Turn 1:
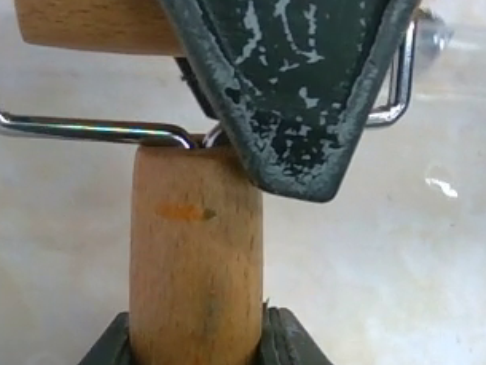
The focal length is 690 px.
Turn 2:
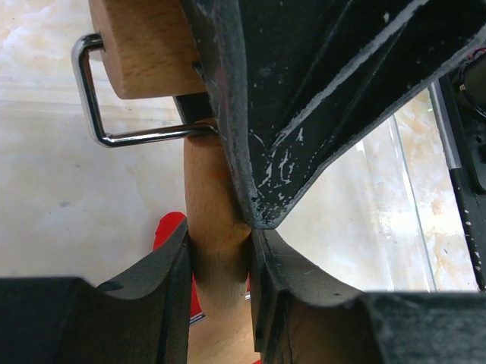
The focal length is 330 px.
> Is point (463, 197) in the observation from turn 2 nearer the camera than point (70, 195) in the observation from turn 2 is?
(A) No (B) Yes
A
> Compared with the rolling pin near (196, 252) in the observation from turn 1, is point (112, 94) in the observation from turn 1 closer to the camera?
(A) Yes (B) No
B
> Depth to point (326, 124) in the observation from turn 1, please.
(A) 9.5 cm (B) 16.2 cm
A
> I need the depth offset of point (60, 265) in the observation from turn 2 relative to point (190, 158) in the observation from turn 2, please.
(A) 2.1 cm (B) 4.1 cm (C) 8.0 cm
C
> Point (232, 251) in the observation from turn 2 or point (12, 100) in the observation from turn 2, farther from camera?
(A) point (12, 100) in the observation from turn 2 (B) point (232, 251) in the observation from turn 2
A
